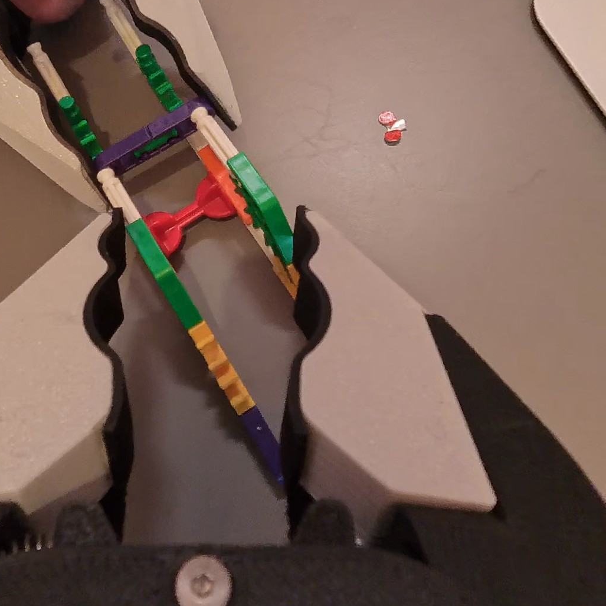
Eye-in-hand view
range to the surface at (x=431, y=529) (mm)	66
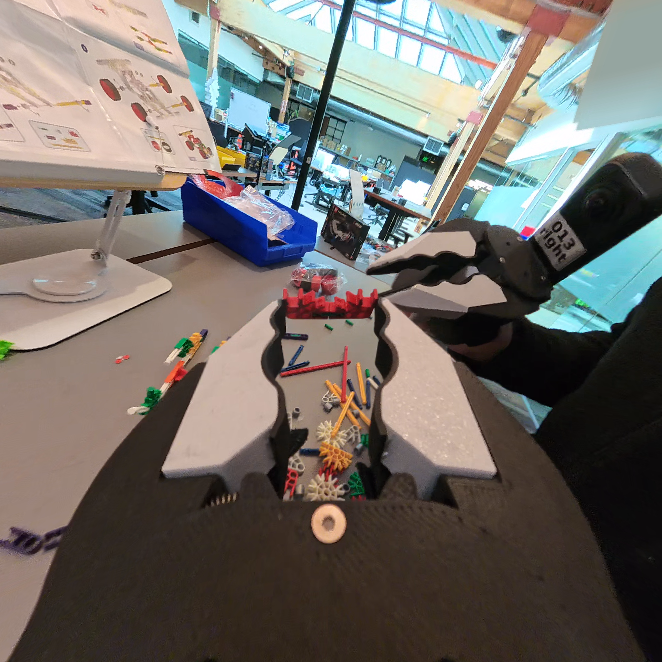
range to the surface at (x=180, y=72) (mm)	448
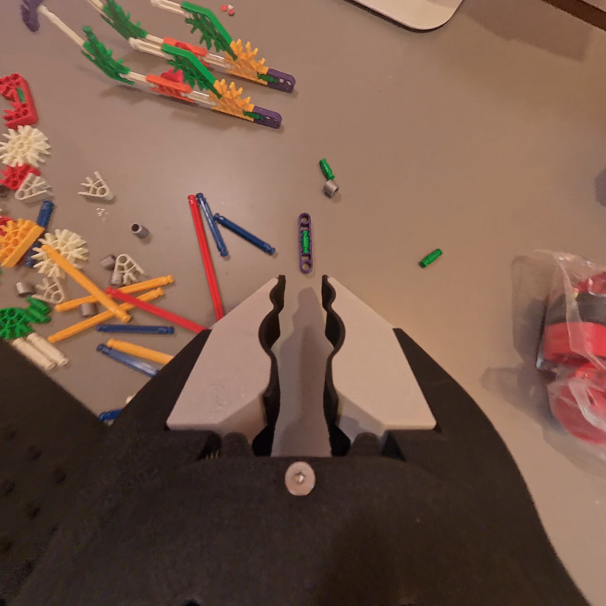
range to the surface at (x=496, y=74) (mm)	220
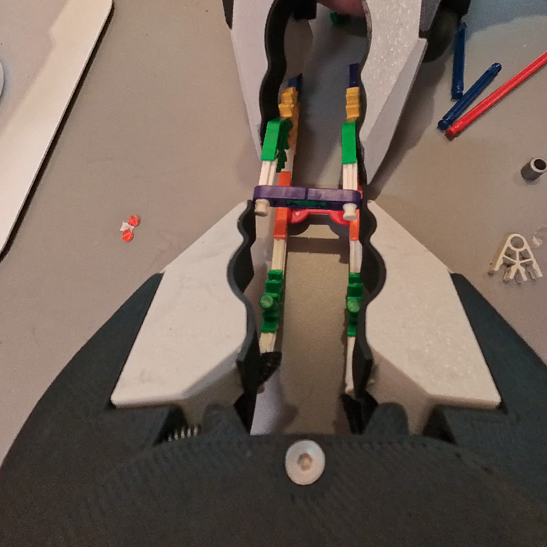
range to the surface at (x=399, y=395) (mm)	67
